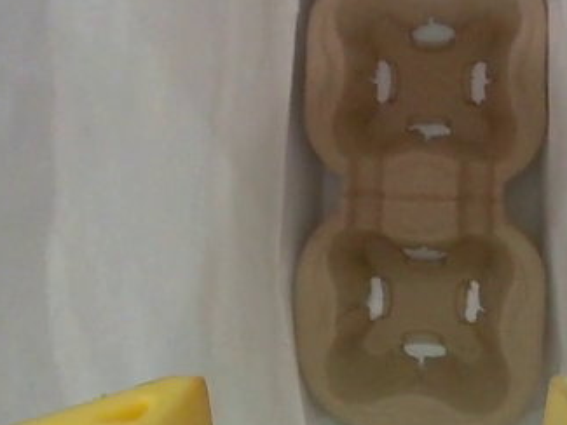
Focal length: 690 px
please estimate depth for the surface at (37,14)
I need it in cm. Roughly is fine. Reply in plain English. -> Looks like 14 cm.
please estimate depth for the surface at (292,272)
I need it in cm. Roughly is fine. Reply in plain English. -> Looks like 32 cm.
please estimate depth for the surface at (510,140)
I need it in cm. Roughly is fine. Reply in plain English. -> Looks like 29 cm.
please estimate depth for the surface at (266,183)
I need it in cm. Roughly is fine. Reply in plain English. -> Looks like 29 cm.
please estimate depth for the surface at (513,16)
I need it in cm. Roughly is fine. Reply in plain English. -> Looks like 28 cm.
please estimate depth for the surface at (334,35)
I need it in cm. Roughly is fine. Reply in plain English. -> Looks like 30 cm.
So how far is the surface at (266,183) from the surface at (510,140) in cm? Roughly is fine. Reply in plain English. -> I'd say 11 cm.
